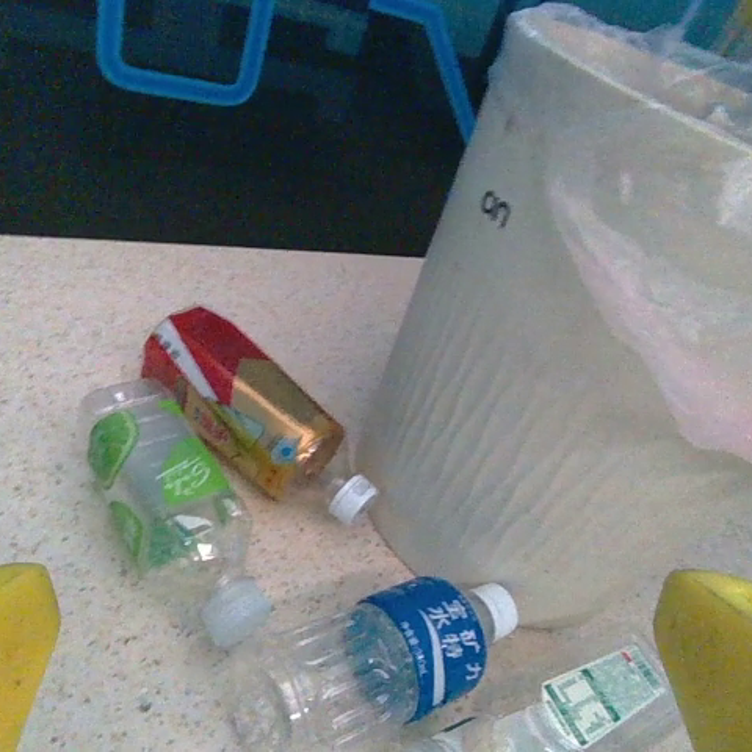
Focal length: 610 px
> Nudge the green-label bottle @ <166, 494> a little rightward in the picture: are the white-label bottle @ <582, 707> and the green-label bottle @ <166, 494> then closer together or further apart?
closer together
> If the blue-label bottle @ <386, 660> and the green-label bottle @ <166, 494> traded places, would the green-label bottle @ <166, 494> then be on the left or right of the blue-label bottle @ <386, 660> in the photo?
right
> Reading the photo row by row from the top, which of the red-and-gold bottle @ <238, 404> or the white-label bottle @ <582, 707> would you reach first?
the red-and-gold bottle
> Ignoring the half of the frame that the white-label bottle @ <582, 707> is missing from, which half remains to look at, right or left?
right
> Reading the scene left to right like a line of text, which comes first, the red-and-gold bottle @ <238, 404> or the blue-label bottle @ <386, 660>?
the red-and-gold bottle
